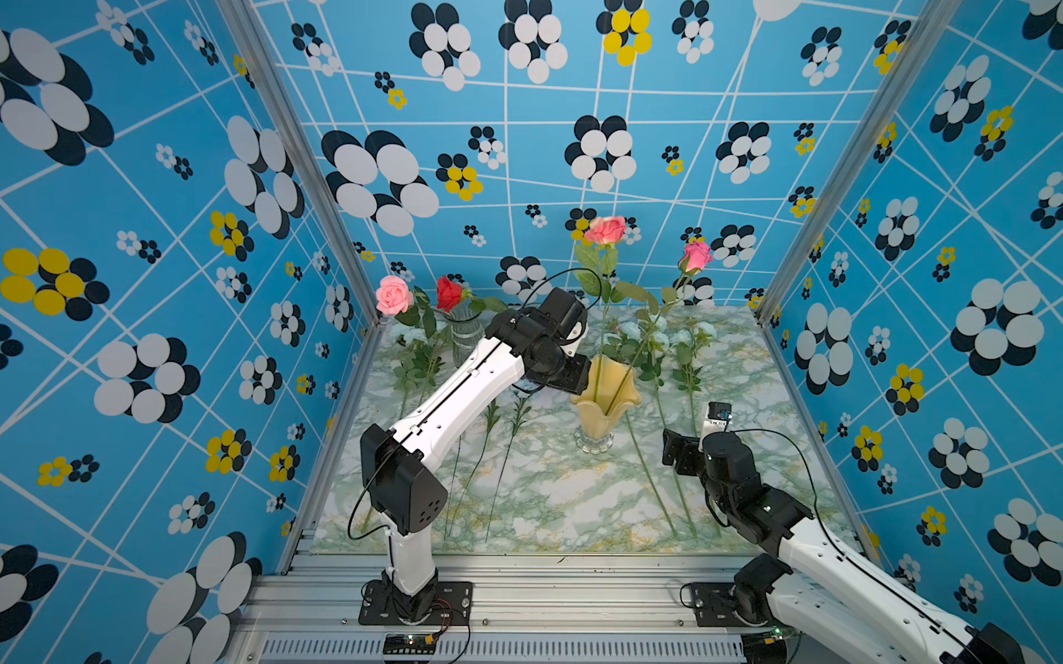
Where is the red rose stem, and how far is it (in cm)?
(451, 295), 85.2 cm
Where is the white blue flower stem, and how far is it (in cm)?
(628, 417), 100.1 cm
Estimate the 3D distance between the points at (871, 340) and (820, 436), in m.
0.28
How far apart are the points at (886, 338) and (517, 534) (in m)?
0.85
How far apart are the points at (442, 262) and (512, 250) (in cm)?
19.9
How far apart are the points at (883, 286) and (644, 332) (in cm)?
51.5
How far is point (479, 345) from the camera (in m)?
0.54
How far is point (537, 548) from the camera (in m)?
0.82
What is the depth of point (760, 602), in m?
0.65
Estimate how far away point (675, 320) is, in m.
1.22
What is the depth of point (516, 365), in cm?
53.2
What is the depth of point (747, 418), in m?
1.00
